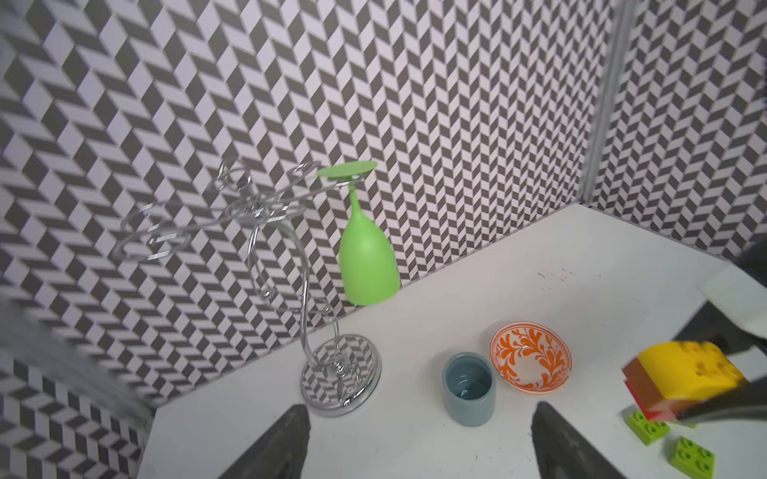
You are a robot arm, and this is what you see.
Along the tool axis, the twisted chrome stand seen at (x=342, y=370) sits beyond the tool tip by 27.9 cm.
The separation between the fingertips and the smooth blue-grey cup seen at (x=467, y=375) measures 35.9 cm.
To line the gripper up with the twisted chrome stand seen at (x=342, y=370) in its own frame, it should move 11.6 cm left and 29.5 cm down.
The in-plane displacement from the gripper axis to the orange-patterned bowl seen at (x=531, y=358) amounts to 20.2 cm right and 24.7 cm down.
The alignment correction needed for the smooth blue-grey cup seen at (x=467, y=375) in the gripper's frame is 9.3 cm right and 25.4 cm down.
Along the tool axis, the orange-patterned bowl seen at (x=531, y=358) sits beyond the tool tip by 26.1 cm.
